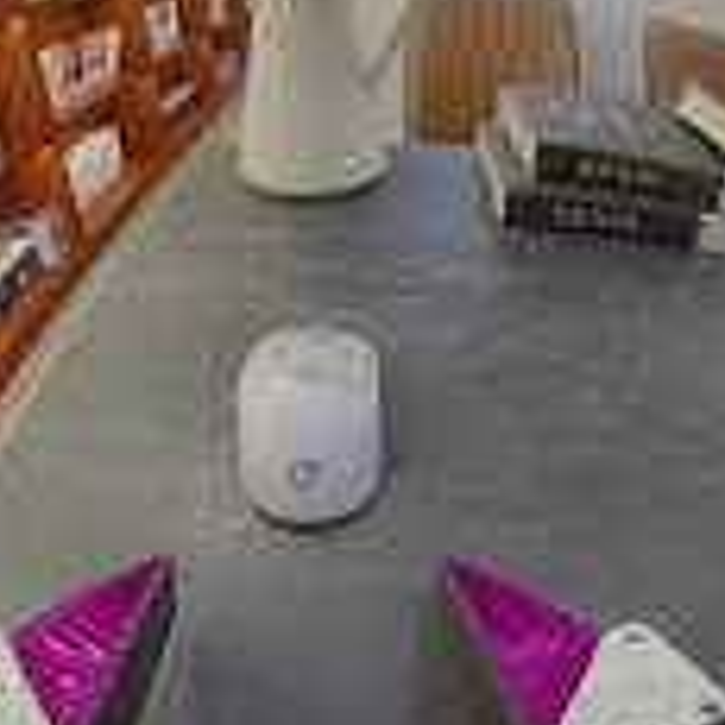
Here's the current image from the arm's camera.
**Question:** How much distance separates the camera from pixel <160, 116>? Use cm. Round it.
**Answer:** 217 cm, roughly.

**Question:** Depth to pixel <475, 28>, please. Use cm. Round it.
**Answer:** Depth: 107 cm.

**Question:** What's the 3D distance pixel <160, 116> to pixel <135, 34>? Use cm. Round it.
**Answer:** approx 41 cm

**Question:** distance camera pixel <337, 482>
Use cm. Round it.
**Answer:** Roughly 22 cm.

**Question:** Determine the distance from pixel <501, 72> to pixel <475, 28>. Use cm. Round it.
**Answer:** Around 12 cm.

